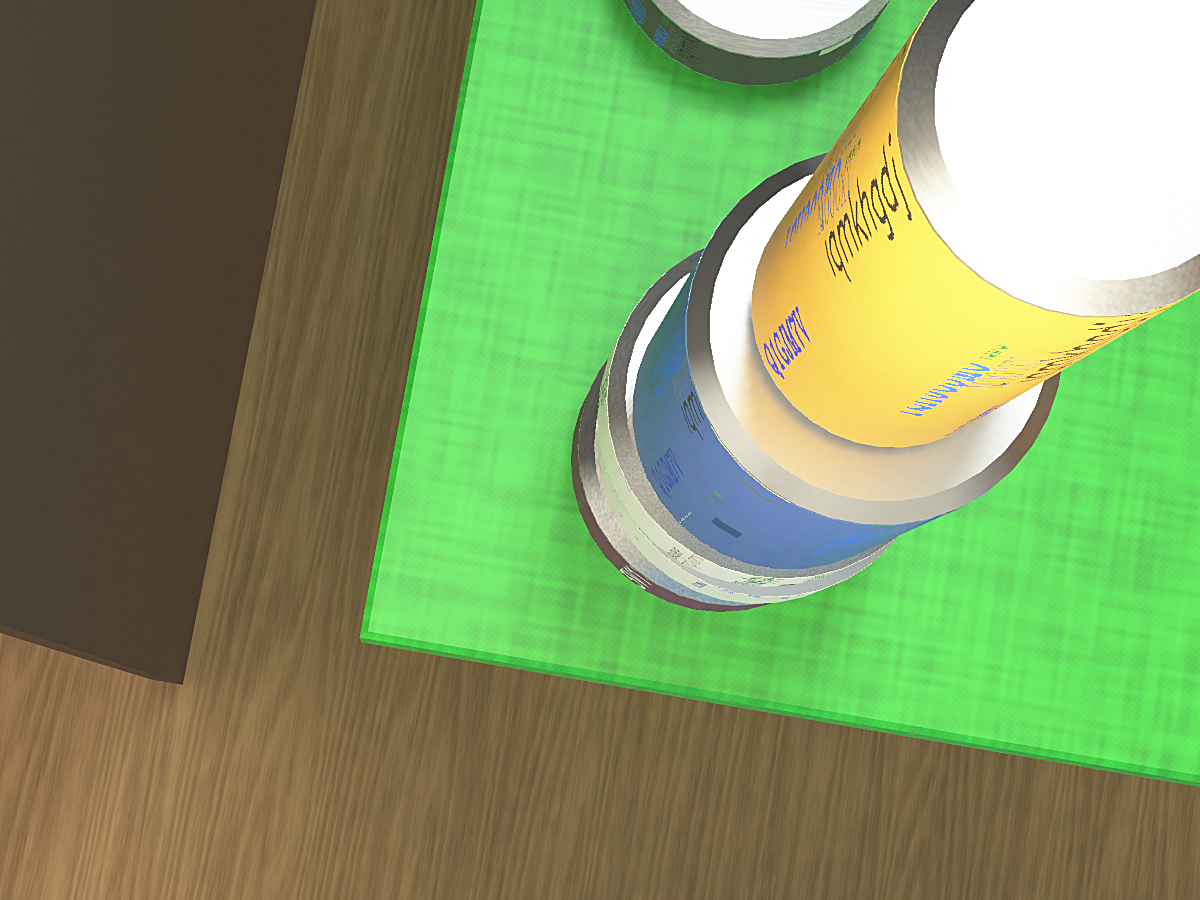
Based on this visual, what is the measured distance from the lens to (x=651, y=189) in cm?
64.7

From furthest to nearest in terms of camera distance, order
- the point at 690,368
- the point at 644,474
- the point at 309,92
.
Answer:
1. the point at 309,92
2. the point at 644,474
3. the point at 690,368

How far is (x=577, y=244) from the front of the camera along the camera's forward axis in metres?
0.64

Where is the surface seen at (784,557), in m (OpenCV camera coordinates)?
(0.041, 0.024, 0.498)

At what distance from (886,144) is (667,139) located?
1.155 ft

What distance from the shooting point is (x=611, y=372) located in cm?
53.5

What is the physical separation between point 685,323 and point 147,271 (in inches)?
21.01

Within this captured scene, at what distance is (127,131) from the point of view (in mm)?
812

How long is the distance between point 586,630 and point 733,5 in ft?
0.59

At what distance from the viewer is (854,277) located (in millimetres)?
337

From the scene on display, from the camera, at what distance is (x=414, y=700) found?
135.9cm

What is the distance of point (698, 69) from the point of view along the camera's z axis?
646mm

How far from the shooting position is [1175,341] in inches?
25.78

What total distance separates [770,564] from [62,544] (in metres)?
0.40

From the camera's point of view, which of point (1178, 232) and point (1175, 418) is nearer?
point (1178, 232)

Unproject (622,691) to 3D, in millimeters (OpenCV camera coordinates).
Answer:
(14, 149, 1371)

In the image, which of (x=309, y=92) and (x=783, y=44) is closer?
(x=783, y=44)

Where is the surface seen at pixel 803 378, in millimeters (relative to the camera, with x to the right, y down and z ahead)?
(36, -13, 398)

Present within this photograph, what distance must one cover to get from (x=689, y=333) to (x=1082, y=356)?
4.22 inches

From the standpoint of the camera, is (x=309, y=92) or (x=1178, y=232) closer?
(x=1178, y=232)

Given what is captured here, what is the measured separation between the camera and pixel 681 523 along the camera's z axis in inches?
20.50

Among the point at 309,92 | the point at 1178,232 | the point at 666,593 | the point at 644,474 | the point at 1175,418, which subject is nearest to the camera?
the point at 1178,232

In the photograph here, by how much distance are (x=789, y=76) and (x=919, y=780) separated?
81.2 cm
